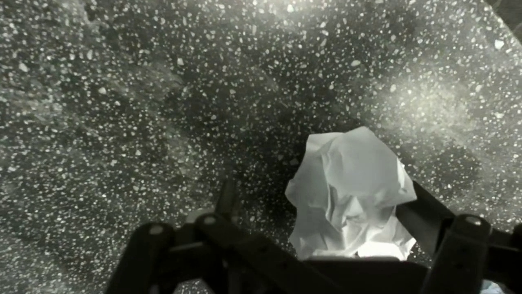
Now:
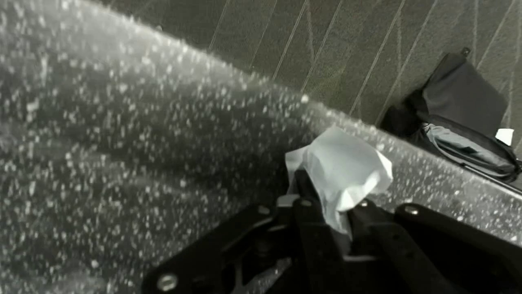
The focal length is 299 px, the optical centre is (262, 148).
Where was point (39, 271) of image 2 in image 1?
[129, 52]
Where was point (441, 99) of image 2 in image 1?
hidden
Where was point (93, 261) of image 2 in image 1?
[178, 60]
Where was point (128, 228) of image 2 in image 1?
[221, 39]
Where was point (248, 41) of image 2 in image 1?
out of view
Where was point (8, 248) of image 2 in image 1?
[109, 17]
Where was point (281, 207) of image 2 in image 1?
on the gripper
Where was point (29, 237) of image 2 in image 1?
[130, 12]
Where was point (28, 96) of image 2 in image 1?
out of view
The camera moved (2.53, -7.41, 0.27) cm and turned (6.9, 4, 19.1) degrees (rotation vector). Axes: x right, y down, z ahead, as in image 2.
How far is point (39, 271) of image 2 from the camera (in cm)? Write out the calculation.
Match in image 1: (129, 52)
Lens distortion: small
With the camera's turn undone = (129, 52) rotated by (-6.9, -4, -19.1) degrees = (88, 139)
Shift in y = 139 − 271 = -132 px
Pixels from centre = 139 − 148 = -9 px
Depth = (focal length × move down − pixels from centre × move ahead) / shift = (299 × (-7.41) − (-9) × 0.27) / (-132) = (-2215.59 − (-2.43)) / (-132) = -2213.16 / (-132) = 16.8 cm
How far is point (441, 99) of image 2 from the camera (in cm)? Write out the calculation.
Match in image 1: hidden, so can't triangulate
Estimated depth ≈ 101.6 cm
